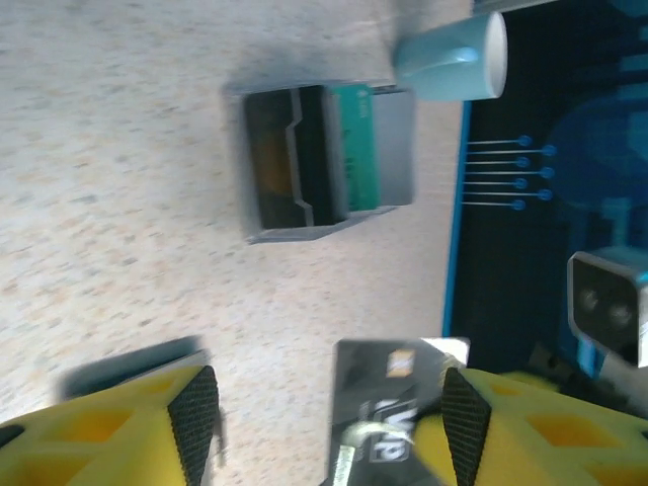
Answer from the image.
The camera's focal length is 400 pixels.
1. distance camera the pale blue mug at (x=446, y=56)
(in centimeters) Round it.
39 centimeters
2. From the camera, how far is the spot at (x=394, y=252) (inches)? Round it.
19 inches
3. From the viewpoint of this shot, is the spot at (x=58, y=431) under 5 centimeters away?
nope
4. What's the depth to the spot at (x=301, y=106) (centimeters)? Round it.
25 centimeters
